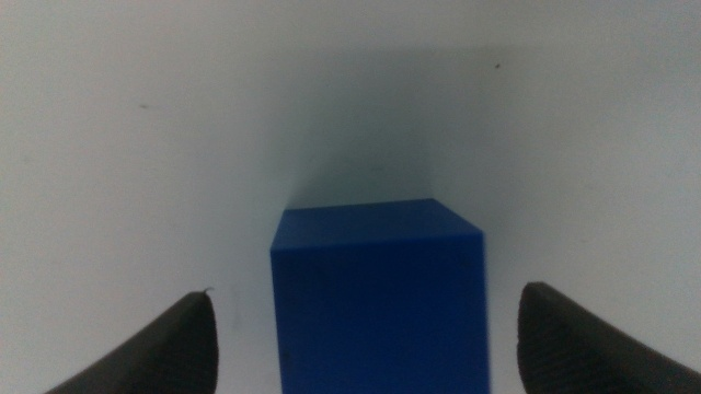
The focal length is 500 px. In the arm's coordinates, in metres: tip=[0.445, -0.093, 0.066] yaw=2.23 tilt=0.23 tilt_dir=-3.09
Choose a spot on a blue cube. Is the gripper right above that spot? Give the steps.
Blue cube: pixel (378, 296)
Spot straight below the gripper: (363, 317)
Offset right in the image: about 0.004 m
Offset up in the image: about 0.006 m
Image right, in the arm's axes = (cos(yaw), sin(yaw)) = (cos(2.23), sin(2.23)) = (-0.612, 0.790)
Image up, in the arm's axes = (-sin(yaw), cos(yaw)) = (-0.790, -0.612)
Move = offset right * image right + offset up * image up = 0.004 * (-0.612, 0.790) + 0.006 * (-0.790, -0.612) = (-0.007, -0.001) m
New position = tip + move = (0.445, -0.093) + (-0.007, -0.001) = (0.438, -0.094) m
Length of the move = sqrt((-0.007)^2 + (-0.001)^2) = 0.007 m
Lined up (within 0.02 m)? 0.007 < 0.02, so yes
